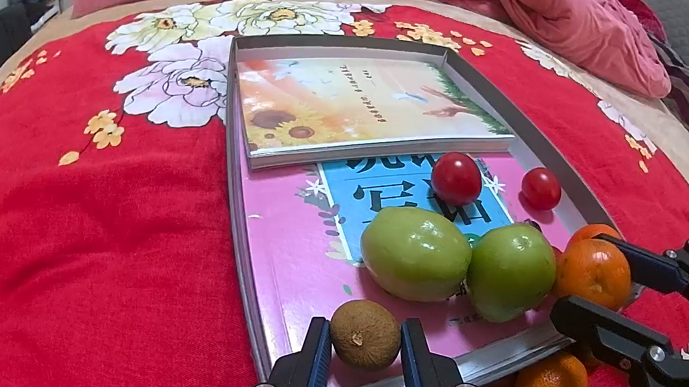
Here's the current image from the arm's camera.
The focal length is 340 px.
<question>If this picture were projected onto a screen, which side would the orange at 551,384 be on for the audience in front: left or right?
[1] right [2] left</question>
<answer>[1] right</answer>
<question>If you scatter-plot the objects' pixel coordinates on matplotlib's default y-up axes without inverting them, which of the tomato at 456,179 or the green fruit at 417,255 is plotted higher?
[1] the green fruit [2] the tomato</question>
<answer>[1] the green fruit</answer>
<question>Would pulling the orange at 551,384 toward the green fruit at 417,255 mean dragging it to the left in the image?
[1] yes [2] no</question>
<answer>[1] yes</answer>
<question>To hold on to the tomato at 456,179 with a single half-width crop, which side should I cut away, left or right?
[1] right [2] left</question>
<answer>[2] left</answer>
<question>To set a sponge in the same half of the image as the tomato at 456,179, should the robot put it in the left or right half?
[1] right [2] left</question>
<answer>[1] right</answer>
